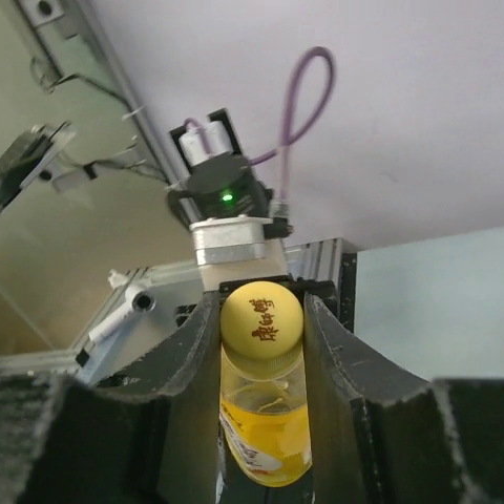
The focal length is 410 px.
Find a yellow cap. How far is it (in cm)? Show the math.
Location: (260, 314)
Edge pixels: (261, 281), (261, 378)
Size in pixels = 378 − 281 = 97 px
True size ≈ 3.0 cm
Distance = focal length × true size ÷ size in pixels = 410 × 3.0 ÷ 97 = 12.7 cm
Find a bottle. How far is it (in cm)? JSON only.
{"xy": [258, 435], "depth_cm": 19.7}
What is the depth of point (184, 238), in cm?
100.1
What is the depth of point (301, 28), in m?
0.65
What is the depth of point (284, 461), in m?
0.21
